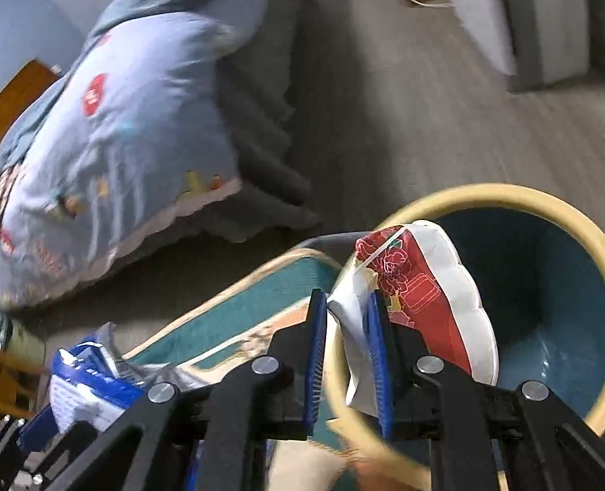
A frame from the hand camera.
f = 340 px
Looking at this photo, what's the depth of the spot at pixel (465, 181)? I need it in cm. ~57.2 centimetres
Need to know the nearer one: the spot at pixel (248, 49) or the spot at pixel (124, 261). the spot at pixel (248, 49)
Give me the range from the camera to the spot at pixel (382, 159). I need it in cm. ~70.3 centimetres
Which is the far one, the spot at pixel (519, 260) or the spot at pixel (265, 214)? the spot at pixel (265, 214)
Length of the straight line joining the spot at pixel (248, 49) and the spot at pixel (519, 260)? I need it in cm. ~68.8 centimetres
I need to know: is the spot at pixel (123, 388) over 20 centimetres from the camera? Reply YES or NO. NO
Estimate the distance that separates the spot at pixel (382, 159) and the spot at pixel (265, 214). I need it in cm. ~29.3 centimetres
